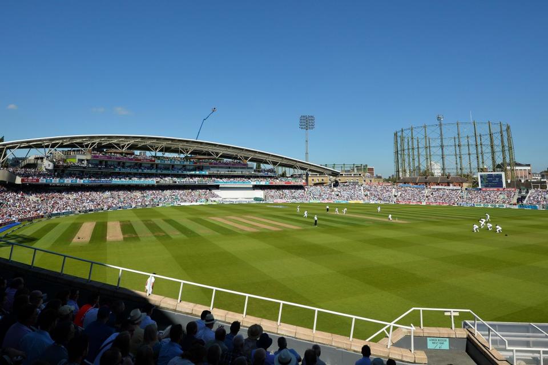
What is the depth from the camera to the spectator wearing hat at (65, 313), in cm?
428.5
